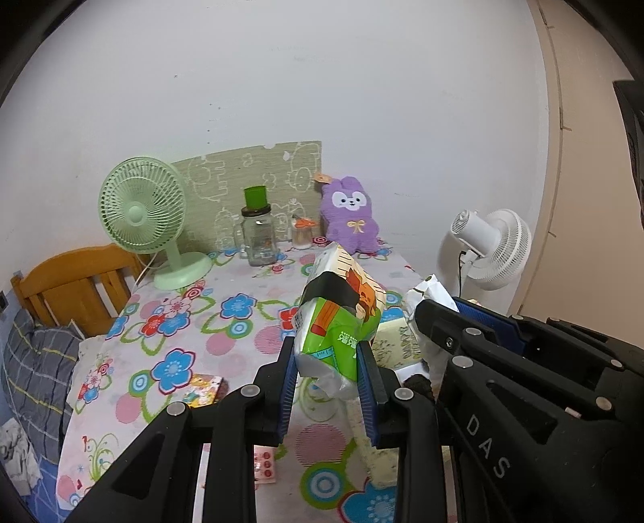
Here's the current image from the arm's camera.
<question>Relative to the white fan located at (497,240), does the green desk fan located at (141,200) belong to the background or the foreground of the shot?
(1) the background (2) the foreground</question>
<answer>(2) the foreground</answer>
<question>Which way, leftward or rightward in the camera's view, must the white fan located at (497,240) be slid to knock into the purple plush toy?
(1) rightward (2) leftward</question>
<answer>(2) leftward</answer>
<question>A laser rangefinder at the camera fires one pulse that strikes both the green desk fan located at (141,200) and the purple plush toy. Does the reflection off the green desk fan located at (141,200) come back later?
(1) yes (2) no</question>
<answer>(2) no</answer>
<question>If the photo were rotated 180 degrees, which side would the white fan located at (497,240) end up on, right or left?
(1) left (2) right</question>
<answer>(1) left</answer>
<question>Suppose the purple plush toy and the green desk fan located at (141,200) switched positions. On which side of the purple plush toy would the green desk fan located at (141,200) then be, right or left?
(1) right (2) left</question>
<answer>(1) right</answer>
